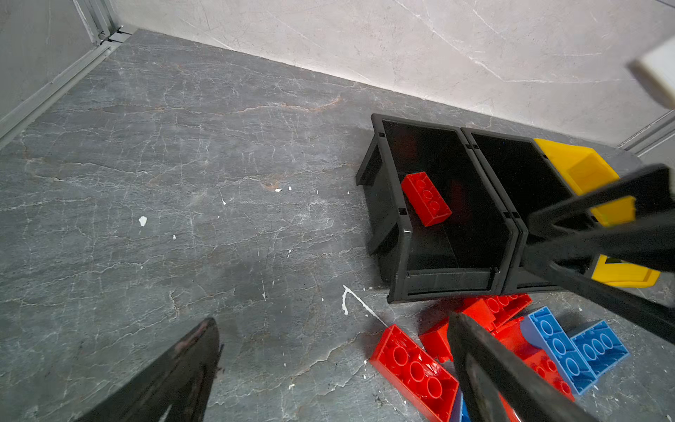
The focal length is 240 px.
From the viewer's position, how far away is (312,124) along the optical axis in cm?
36.1

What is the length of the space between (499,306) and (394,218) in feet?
0.493

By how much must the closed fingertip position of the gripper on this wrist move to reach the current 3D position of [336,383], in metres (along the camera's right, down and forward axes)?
(0.001, 0.087, 0.097)

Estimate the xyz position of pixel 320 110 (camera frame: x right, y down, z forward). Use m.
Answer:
(-0.026, -0.137, 0.383)

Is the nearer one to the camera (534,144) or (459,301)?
(459,301)

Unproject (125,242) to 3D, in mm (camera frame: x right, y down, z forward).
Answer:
(-190, 35, 212)

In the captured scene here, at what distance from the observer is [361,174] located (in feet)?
0.982

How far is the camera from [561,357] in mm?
228

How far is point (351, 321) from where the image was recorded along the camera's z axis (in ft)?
0.718

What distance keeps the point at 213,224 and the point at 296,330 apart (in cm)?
12.7

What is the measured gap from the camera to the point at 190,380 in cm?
8.1

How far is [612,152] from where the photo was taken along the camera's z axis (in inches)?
22.93

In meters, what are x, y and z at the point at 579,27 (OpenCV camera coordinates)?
(0.442, -0.294, 0.428)

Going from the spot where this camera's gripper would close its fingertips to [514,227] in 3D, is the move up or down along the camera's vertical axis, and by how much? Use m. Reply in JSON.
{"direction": "up", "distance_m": 0.027}

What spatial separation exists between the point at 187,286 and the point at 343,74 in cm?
43.9

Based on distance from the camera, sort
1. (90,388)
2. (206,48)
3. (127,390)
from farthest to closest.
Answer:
(206,48) → (90,388) → (127,390)

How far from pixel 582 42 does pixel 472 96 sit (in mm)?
194

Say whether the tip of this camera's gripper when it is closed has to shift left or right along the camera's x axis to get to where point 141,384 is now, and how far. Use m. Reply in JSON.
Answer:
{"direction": "left", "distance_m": 0.051}

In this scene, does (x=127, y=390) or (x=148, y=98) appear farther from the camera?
(x=148, y=98)

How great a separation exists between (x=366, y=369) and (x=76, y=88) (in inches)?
17.63

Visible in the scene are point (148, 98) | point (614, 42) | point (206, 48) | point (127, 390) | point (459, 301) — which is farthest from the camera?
point (614, 42)

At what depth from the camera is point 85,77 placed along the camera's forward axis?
30.8cm

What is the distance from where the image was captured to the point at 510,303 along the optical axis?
252 mm

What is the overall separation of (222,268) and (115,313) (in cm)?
7.8

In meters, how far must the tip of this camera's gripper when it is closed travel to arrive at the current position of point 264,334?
0.132

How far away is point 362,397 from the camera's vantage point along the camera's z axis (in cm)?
19.0

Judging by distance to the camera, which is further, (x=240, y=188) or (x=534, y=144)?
(x=534, y=144)
